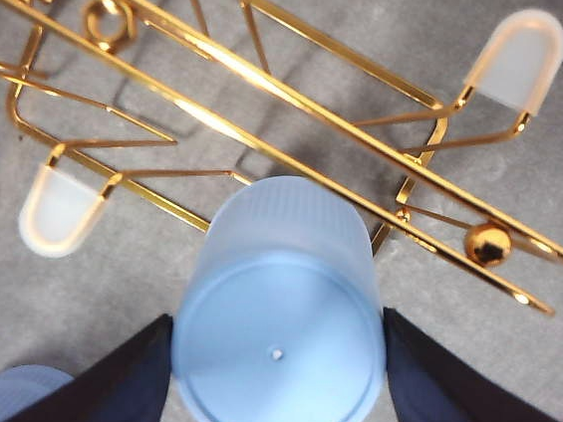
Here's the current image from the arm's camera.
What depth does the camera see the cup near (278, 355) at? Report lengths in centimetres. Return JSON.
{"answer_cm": 11.7}
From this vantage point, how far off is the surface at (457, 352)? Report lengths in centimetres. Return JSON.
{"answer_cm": 27.5}
